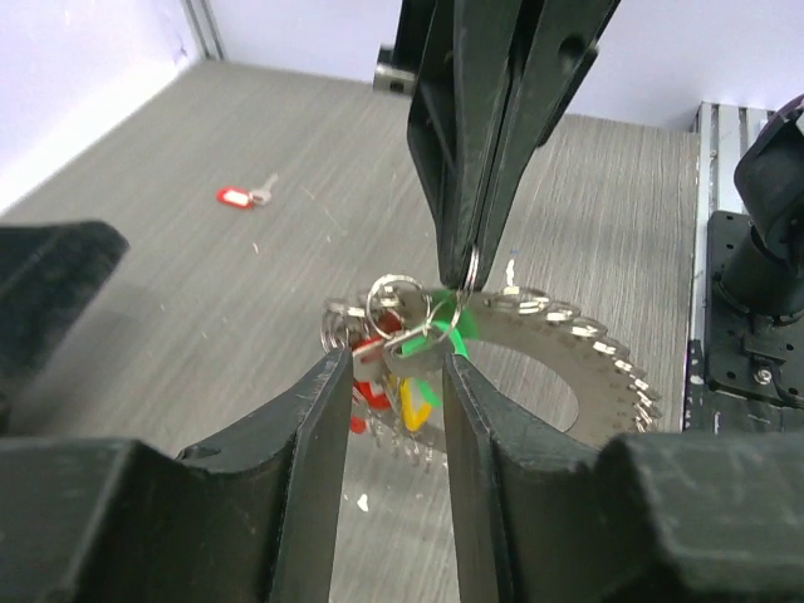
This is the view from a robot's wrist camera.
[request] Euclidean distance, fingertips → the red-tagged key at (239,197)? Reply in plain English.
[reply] Approximately 44.1 centimetres.
